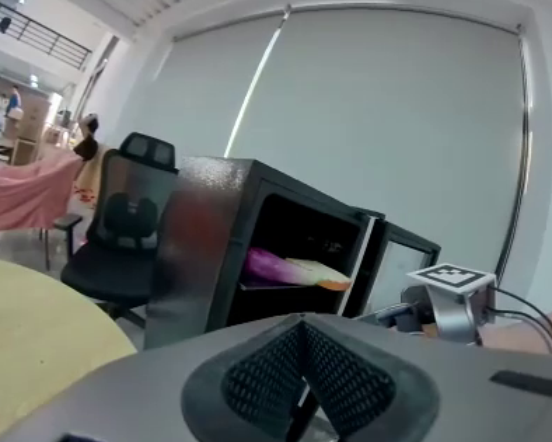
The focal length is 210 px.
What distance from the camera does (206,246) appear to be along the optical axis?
0.325m

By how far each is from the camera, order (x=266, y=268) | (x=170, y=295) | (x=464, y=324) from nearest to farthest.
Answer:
(x=464, y=324) < (x=266, y=268) < (x=170, y=295)

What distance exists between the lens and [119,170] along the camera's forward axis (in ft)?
3.724

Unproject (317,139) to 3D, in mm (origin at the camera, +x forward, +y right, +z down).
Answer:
(1149, 233, -468)

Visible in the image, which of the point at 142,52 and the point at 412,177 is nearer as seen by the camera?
the point at 412,177

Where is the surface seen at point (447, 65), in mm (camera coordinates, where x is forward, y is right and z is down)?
(795, 954, -884)

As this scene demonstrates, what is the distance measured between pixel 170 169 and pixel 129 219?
0.403 metres

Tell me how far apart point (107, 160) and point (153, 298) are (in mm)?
1062

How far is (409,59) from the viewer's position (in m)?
0.901

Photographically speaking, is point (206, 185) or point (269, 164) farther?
point (269, 164)

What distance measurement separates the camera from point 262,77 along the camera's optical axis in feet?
4.523

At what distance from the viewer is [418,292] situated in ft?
0.534

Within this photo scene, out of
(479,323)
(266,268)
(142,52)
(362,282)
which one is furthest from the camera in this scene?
(142,52)

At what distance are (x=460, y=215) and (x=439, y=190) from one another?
0.160 metres

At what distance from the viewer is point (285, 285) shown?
0.354 m

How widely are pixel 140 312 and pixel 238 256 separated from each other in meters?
1.215

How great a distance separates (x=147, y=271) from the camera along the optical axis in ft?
3.528

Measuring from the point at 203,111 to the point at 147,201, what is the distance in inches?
35.90

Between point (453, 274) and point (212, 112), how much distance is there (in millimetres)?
1838

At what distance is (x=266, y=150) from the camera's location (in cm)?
130.9

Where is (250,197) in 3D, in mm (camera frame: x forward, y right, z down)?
(285, -35, -32)

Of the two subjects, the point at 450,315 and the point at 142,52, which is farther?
the point at 142,52

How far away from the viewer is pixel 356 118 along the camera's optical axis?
1.045m
